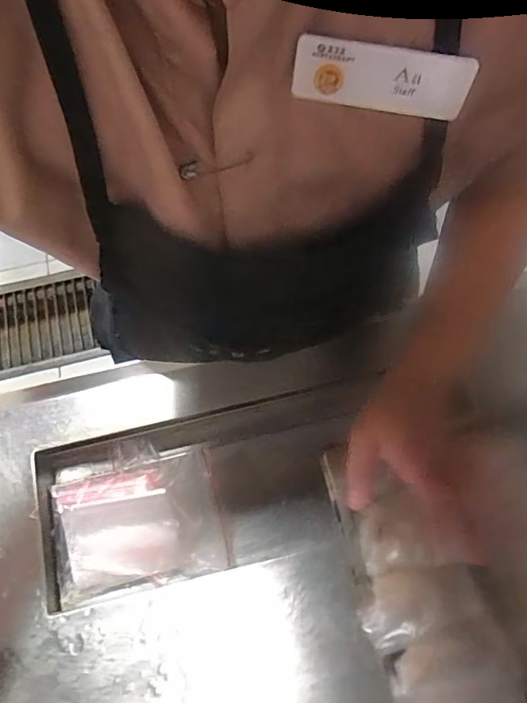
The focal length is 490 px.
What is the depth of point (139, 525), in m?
0.507
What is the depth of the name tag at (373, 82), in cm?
21.1
